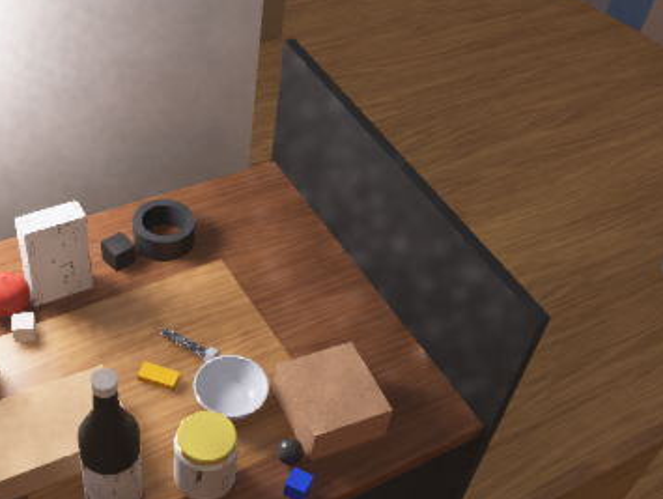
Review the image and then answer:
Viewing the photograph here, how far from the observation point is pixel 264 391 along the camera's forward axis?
1.39m

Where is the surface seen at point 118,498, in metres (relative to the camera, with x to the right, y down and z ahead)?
(-0.276, 0.322, 1.164)

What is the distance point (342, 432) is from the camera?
1.32 meters

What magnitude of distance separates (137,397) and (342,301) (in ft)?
1.29

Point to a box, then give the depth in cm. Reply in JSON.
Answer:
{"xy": [331, 400], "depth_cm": 134.0}

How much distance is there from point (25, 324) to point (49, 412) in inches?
7.52

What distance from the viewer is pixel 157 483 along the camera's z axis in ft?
4.21

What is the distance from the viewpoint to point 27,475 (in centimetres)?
121.4

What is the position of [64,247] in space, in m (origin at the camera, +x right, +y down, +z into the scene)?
(-0.419, -0.002, 1.421)

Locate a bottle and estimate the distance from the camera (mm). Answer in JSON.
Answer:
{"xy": [111, 456], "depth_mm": 1092}

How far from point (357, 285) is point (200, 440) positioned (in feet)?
1.59

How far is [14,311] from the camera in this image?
142.3 cm

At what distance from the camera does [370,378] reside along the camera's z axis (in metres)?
1.38

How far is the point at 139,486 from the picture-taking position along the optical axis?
119.1cm

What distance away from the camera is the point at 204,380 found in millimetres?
1397
